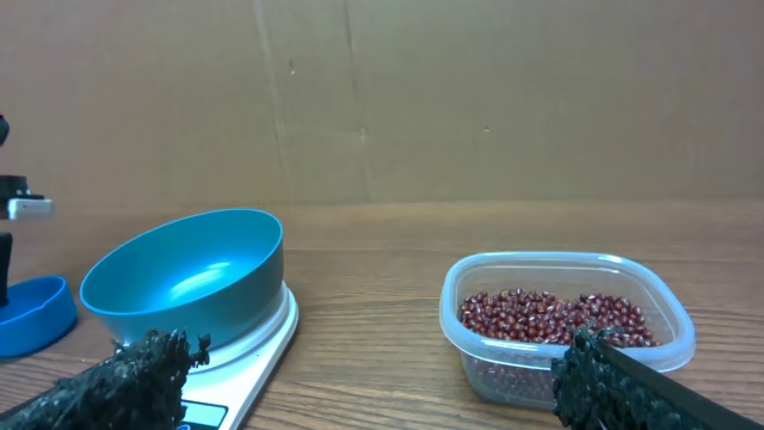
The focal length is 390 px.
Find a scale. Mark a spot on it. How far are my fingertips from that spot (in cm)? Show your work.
Where the fingertips would meet: pixel (378, 355), depth ≈ 9.5 cm
Scale: pixel (223, 386), depth ≈ 30.3 cm
Ahead = object depth - fingertip depth = 30.3 - 9.5 = 20.8 cm
Right of the fingertips ≈ -12.2 cm
Down from the fingertips ≈ 10.2 cm
Straight-line distance = sqrt(ahead^2 + right^2 + down^2) = sqrt(20.8^2 + (-12.2)^2 + 10.2^2) = 26.2 cm
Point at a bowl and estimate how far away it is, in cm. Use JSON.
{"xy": [189, 280], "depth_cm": 40.6}
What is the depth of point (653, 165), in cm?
53.9
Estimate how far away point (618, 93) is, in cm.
51.2
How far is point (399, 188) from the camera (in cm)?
63.6
